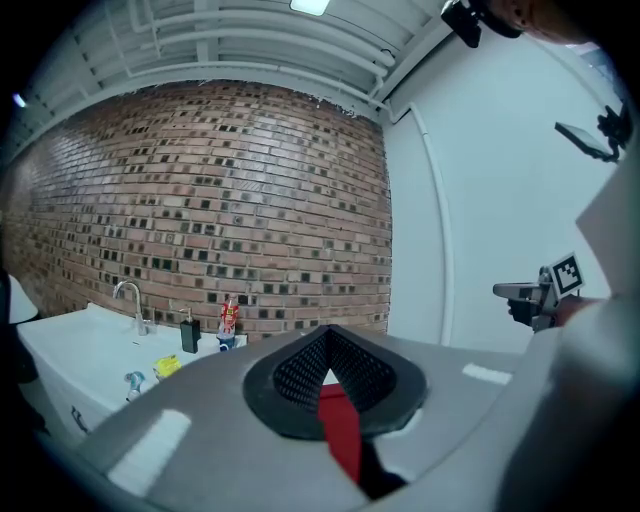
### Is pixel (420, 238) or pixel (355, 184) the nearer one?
Pixel (420, 238), it seems.

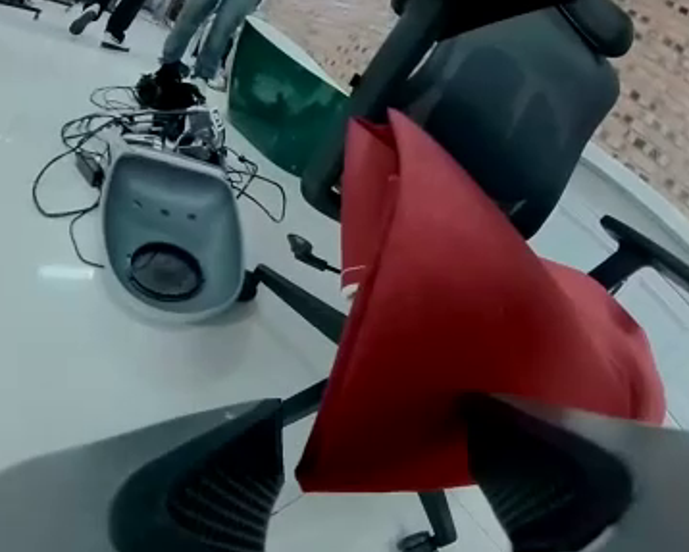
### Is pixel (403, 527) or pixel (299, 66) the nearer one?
Pixel (403, 527), it seems.

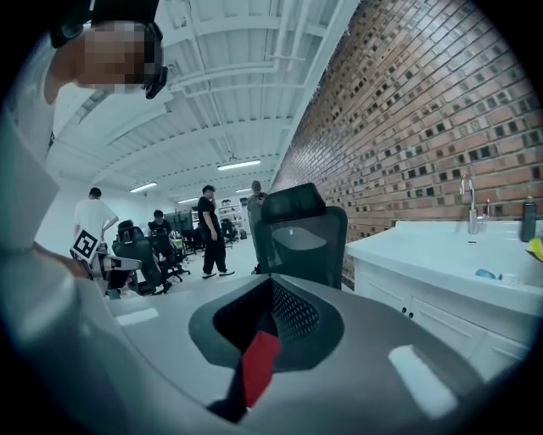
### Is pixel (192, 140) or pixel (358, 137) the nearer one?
Pixel (358, 137), it seems.

